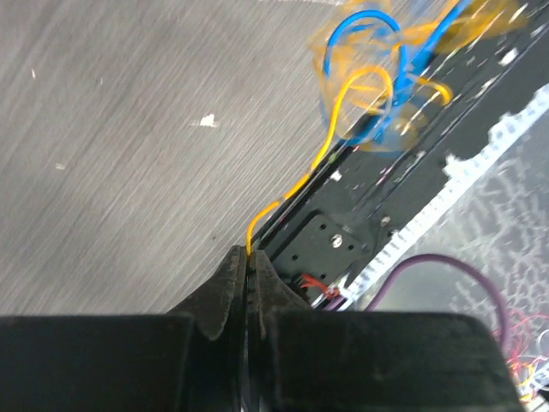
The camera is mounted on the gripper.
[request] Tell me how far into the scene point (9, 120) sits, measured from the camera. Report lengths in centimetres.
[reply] Around 25.8 centimetres
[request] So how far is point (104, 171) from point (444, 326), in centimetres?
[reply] Around 30.0 centimetres
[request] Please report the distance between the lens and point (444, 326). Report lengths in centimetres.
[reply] Around 3.5 centimetres
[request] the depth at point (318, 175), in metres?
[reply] Around 0.337 metres
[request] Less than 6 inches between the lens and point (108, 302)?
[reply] No
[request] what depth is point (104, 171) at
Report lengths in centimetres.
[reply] Around 29.0 centimetres
